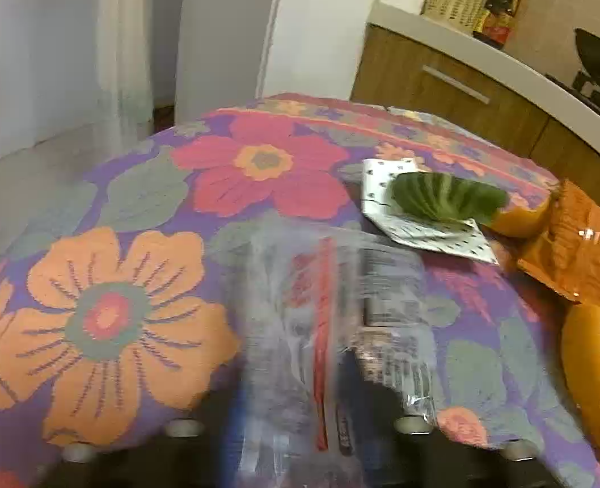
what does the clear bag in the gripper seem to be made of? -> it looks like thin, see-through plastic.
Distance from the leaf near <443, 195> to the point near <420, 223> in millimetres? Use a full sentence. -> As the crow flies, the point near <420, 223> to the leaf near <443, 195> is 23 mm.
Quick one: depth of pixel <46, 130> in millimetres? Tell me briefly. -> From the lens, pixel <46, 130> is about 1402 mm away.
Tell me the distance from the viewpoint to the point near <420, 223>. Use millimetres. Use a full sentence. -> The distance between the camera and the point near <420, 223> comes out to 198 mm.
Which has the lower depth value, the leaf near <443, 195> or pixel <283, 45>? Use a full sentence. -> The nearer to the camera, of the leaf near <443, 195> and pixel <283, 45>, is the leaf near <443, 195>.
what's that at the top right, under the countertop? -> it's a wooden-looking kitchen drawer with a long metal handle.
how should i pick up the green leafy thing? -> gently, without squeezing it hard
